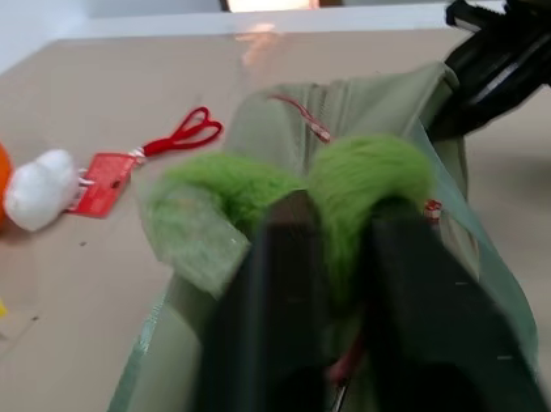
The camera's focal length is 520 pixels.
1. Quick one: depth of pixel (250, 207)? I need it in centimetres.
It's 10.3cm away.
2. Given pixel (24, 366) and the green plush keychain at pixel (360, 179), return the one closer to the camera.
The green plush keychain at pixel (360, 179), it seems.
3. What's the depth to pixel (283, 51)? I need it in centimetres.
About 59.4cm.
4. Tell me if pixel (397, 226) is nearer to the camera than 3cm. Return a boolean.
false
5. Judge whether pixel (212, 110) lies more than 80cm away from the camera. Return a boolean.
false
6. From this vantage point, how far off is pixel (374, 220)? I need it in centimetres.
Roughly 7.7cm from the viewpoint.
